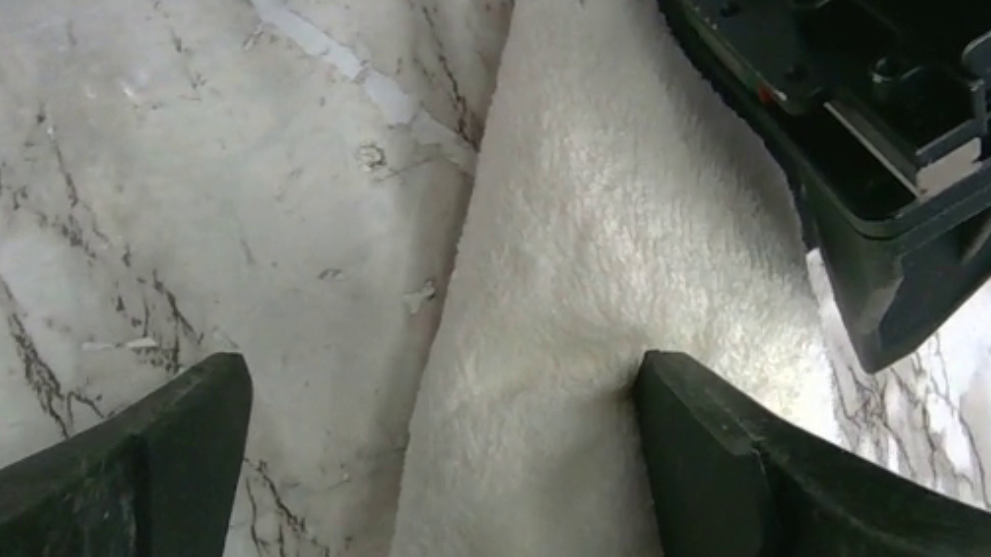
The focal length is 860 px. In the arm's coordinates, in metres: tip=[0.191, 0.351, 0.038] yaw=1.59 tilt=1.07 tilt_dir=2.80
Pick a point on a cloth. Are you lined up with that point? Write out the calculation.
Cloth: pixel (633, 248)
Going straight down, the gripper lands at: (441, 368)
Error right in the picture ≈ 0.030 m
Error up in the picture ≈ 0.020 m
Picture right, in the arm's axes = (cos(yaw), sin(yaw)) = (cos(1.59), sin(1.59)) = (-0.019, 1.000)
Picture up, in the arm's axes = (-sin(yaw), cos(yaw)) = (-1.000, -0.019)
Move = error right × picture right + error up × picture up = 0.030 × (-0.019, 1.000) + 0.020 × (-1.000, -0.019) = (-0.021, 0.030) m
Target = tip + move = (0.191, 0.351) + (-0.021, 0.030) = (0.170, 0.381) m
Length of the move = √((-0.021)² + 0.030²) = 0.037 m
Lined up (within 0.02 m)? 0.037 ≥ 0.02, so no
